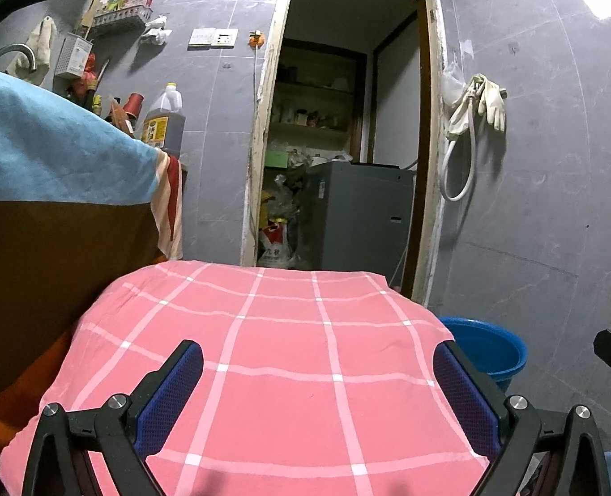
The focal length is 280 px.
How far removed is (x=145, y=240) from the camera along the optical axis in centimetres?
52.6

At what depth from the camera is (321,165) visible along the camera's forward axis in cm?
140.9

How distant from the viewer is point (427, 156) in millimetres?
1047

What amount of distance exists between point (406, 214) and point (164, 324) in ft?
4.550

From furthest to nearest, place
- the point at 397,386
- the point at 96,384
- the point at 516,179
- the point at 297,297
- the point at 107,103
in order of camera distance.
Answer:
the point at 516,179 > the point at 107,103 > the point at 297,297 > the point at 397,386 > the point at 96,384

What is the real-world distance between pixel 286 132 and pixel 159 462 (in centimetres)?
224.6

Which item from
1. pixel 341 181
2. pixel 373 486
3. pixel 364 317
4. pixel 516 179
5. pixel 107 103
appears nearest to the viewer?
pixel 373 486

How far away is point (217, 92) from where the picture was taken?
0.795 meters

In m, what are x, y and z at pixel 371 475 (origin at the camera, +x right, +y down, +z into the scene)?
(0.041, 0.144, 0.126)

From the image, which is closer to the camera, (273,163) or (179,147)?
(179,147)

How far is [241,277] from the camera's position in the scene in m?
0.496

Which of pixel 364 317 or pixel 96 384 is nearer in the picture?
pixel 96 384

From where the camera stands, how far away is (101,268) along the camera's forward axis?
0.337 m

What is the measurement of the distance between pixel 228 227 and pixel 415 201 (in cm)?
79.7

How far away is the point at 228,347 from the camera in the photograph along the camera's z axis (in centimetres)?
25.4

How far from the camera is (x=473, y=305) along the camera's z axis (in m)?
0.909

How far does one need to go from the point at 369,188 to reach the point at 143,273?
3.880ft

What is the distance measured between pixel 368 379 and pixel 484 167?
101.3 cm

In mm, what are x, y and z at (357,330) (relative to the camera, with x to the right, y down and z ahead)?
(62, 98, 313)

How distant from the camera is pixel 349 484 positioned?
0.121 meters

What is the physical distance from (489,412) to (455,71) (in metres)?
1.305

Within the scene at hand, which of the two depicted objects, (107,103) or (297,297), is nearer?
(297,297)

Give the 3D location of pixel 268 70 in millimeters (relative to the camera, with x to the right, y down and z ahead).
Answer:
(-134, -628, 818)
